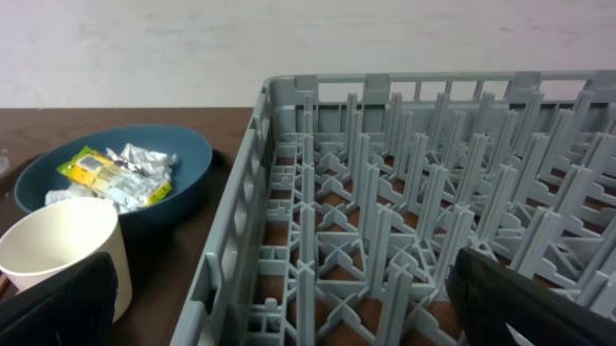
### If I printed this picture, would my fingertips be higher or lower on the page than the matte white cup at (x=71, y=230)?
Lower.

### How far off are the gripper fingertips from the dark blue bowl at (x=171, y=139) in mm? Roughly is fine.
369mm.

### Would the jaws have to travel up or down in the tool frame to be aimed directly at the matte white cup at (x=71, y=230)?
Down.

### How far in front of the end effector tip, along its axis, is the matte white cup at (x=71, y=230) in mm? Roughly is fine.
143mm.

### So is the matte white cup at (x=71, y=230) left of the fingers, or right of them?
Left.

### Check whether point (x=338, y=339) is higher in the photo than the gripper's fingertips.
No.

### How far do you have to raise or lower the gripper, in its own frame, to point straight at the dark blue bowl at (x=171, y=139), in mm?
Down: 90mm.

